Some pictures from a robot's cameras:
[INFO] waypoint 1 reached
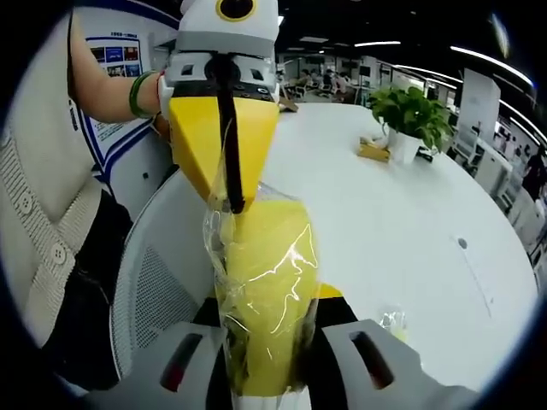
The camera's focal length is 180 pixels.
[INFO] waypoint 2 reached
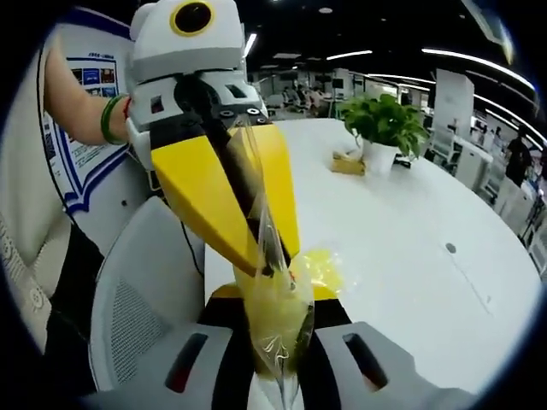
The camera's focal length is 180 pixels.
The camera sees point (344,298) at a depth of 27 cm.
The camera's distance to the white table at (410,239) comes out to 36 cm.
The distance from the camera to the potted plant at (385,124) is 47 cm.
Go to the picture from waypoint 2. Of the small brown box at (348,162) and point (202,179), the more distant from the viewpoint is the small brown box at (348,162).
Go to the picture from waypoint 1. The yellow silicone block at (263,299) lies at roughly 6 cm from the camera.
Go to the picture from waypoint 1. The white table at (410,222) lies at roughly 37 cm from the camera.
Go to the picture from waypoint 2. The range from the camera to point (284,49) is 385 cm.
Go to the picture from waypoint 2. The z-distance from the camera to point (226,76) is 10 cm.
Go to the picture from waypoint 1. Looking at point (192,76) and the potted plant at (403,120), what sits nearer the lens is point (192,76).
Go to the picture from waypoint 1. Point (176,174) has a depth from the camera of 31 cm.
